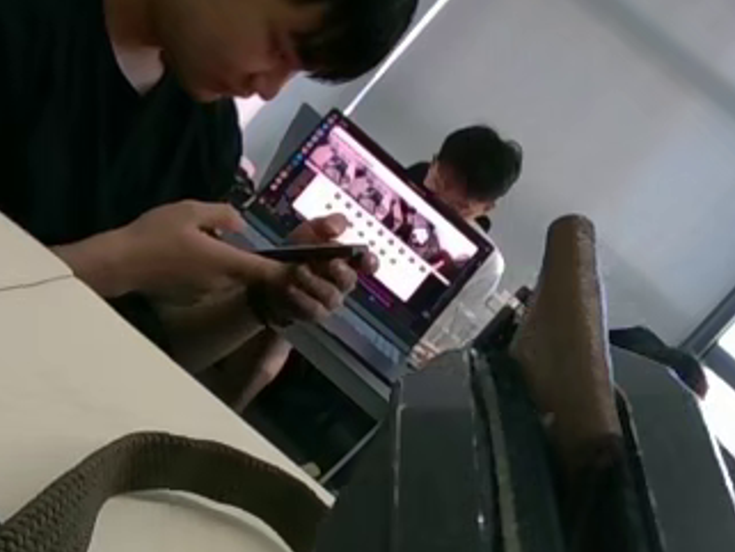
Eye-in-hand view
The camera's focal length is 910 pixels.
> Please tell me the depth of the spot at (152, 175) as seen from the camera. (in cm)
Close to 95.8 centimetres.
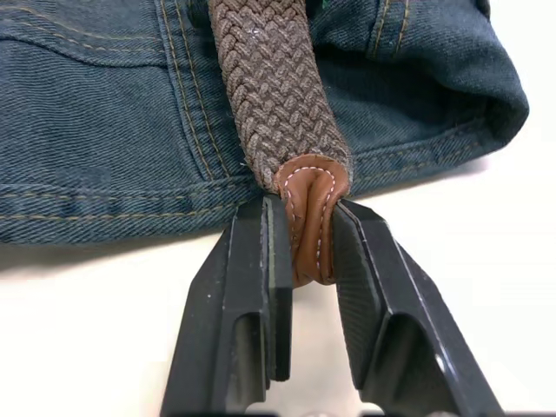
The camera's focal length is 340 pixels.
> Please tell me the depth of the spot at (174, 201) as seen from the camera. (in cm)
Close to 10.9 centimetres.
